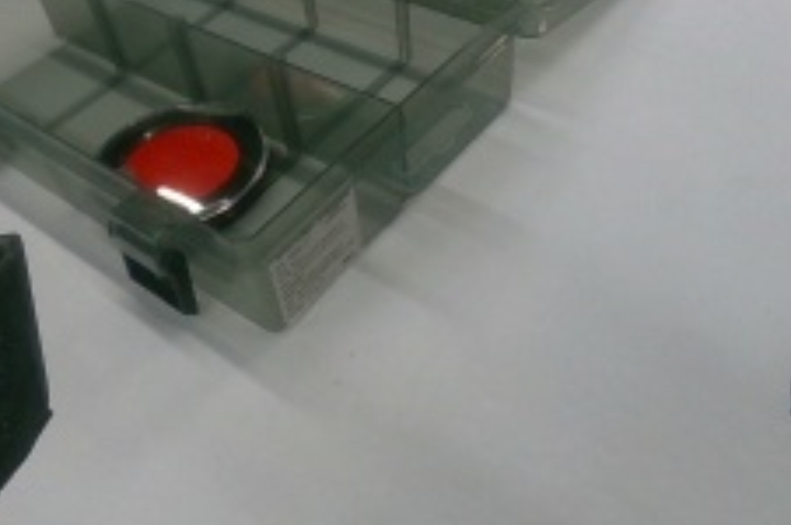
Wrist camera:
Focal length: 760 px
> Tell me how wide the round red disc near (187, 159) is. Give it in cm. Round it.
Just about 4 centimeters.
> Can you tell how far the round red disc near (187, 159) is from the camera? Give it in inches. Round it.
About 10 inches from the camera.
